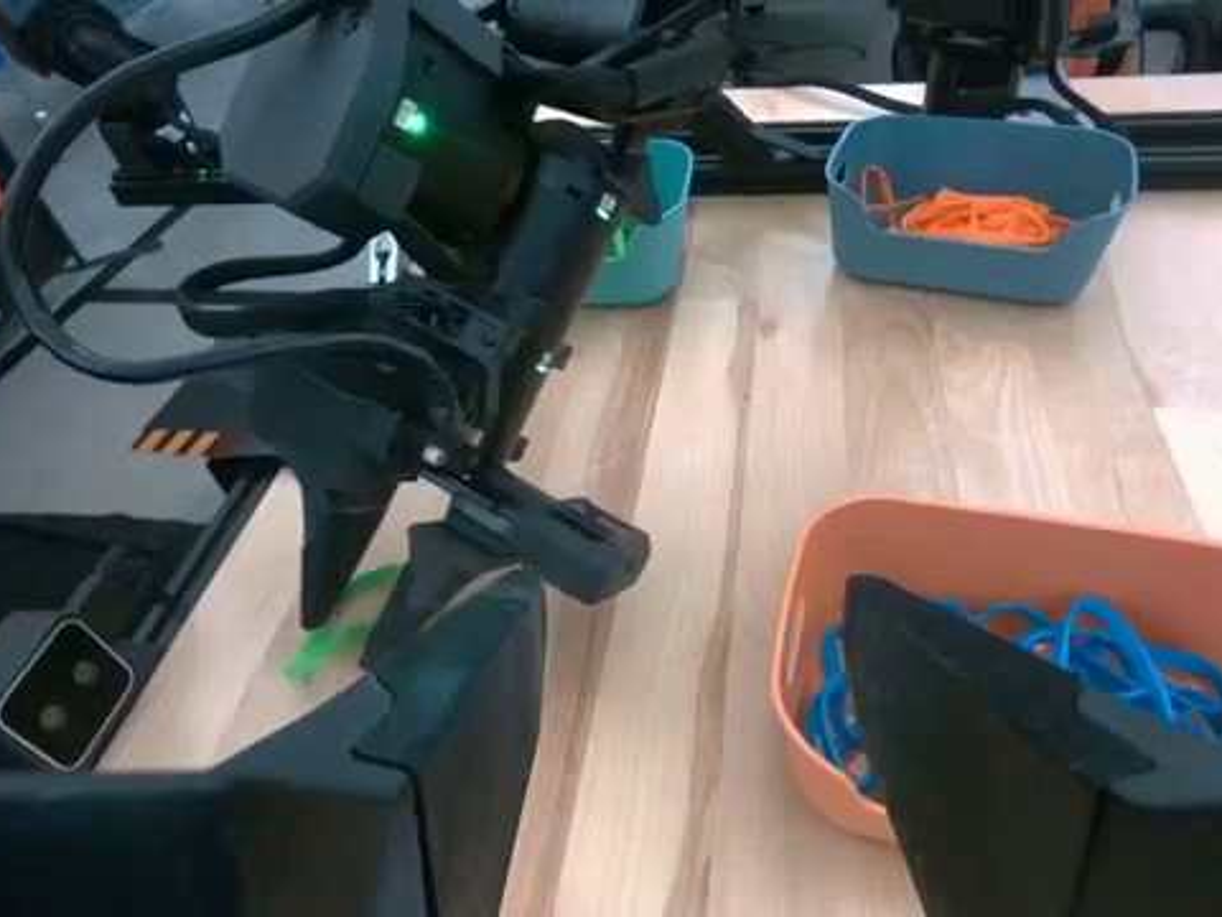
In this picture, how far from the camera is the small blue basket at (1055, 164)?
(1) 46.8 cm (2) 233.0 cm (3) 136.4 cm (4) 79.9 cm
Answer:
(1)
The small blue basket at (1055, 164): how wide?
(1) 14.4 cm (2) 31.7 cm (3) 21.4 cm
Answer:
(1)
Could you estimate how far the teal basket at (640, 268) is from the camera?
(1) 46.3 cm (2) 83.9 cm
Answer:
(1)
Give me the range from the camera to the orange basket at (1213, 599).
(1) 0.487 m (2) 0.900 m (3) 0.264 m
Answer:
(3)
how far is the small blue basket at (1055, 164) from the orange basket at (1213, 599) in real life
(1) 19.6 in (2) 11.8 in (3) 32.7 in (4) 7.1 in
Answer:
(2)
